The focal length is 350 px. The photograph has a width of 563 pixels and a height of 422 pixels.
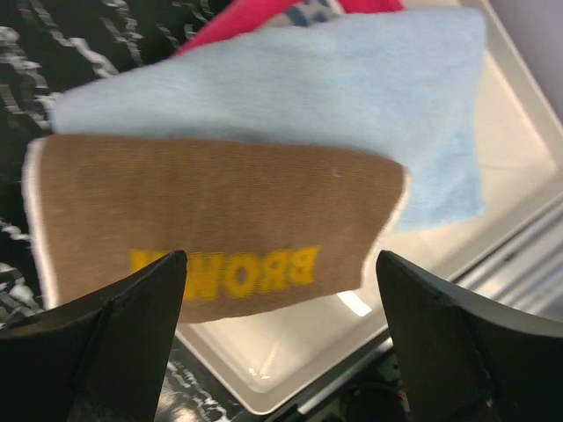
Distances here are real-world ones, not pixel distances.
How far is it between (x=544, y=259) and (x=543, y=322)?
0.374 meters

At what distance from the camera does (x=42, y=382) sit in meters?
0.061

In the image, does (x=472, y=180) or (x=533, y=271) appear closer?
(x=472, y=180)

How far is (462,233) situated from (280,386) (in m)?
0.231

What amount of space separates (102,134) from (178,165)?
2.27 inches

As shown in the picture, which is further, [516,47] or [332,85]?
[516,47]

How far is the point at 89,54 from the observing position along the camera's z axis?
12.06 inches

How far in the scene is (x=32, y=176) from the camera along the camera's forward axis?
208 millimetres

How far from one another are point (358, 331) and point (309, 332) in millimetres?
48

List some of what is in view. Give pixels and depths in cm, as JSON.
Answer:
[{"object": "tray", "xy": [519, 149], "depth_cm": 31.7}, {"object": "brown towel", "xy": [221, 212], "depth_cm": 23.4}, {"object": "red towel", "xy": [233, 18], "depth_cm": 24.9}, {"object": "blue towel", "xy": [369, 98], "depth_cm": 24.7}]

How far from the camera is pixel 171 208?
229 mm

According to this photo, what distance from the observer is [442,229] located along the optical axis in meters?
0.328

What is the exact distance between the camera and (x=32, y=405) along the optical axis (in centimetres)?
6.2

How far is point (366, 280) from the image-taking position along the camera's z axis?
1.096 feet

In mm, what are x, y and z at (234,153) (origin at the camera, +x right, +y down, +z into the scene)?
(-33, -40, 226)

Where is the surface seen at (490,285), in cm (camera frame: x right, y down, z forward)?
(22.5, 7.7, 37.4)

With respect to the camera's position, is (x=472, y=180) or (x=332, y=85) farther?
(x=472, y=180)

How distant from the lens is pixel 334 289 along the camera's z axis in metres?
0.294
